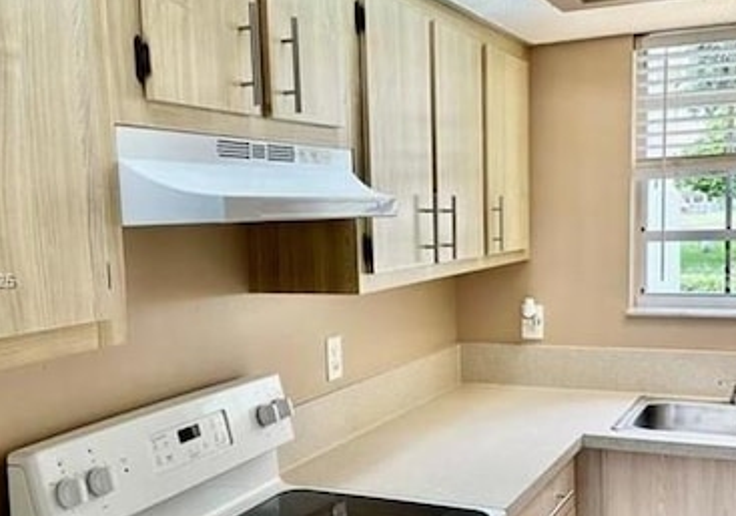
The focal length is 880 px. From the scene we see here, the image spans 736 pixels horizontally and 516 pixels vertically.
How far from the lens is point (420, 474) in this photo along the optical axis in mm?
2191

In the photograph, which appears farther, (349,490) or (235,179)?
(349,490)

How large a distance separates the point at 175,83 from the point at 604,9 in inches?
64.5

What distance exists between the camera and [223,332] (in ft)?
6.77

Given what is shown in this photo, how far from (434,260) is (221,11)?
38.0 inches

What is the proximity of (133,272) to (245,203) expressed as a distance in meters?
0.46

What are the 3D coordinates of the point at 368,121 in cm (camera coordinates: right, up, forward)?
(0, 31, 204)

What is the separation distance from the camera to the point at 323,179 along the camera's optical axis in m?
1.79

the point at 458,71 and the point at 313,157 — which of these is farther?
the point at 458,71

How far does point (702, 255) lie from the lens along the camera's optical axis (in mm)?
3026

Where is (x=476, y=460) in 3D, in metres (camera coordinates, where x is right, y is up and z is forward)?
(0.29, -0.53, 2.30)

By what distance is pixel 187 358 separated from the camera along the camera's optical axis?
195 centimetres

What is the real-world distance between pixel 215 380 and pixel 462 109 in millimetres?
1089

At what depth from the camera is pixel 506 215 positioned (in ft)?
9.65

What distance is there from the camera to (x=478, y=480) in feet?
6.99

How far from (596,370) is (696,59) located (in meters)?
1.13

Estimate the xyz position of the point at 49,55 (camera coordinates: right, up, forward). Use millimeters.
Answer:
(-439, 279, 1246)

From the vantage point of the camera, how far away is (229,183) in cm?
150

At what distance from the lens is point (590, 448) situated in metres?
2.56

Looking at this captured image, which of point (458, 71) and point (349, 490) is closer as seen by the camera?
point (349, 490)

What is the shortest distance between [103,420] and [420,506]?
714 mm

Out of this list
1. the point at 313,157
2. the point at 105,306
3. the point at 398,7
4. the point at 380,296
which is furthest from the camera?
the point at 380,296

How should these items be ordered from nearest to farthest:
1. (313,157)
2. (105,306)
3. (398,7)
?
(105,306), (313,157), (398,7)
